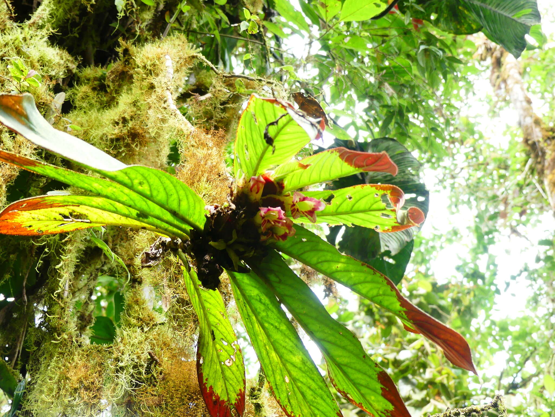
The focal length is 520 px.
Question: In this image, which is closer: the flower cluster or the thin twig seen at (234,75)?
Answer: Closer: the flower cluster

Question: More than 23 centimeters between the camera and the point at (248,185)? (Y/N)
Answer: Y

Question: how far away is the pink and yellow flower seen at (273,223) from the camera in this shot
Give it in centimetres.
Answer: That's 40.6 centimeters.

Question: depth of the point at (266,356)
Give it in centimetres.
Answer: Approximately 46.3 centimeters.

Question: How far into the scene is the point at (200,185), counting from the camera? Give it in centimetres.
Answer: 52.5 centimeters, roughly.

